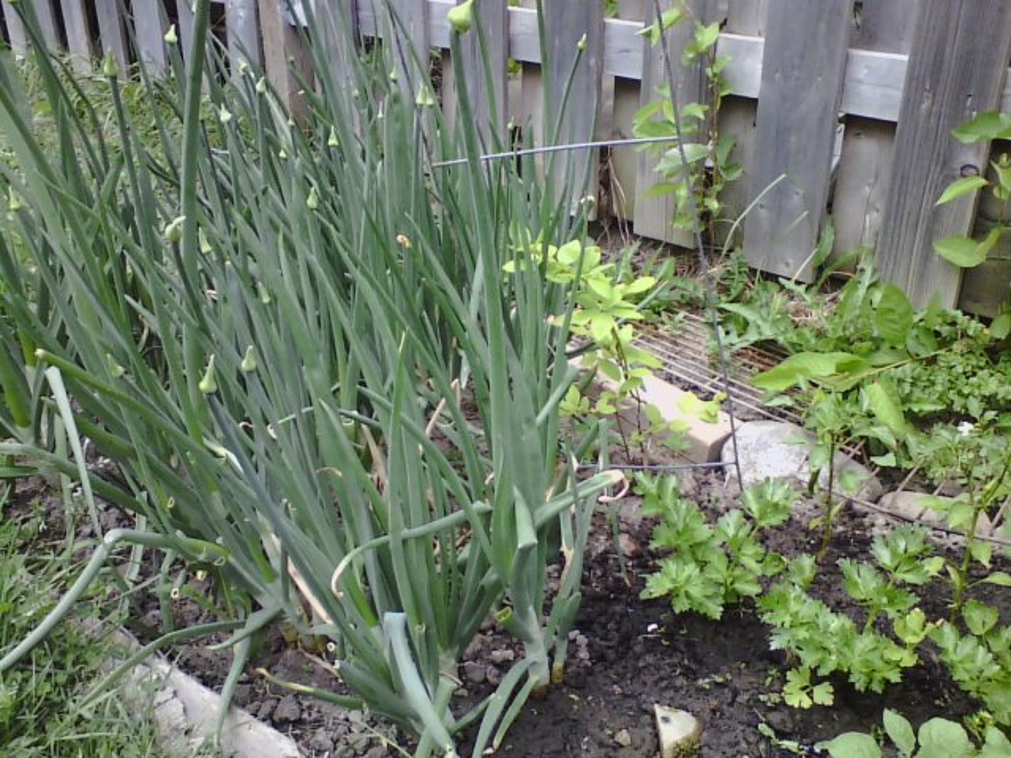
How far from the camera would you say the flat stone @ (790, 457) is? [meters] 2.49 m
I need the length of the green leafy plant @ (607, 340). [meters] 0.31 m
For this image, determine the depth of the green leafy plant @ (607, 340). [meters] 2.05 m
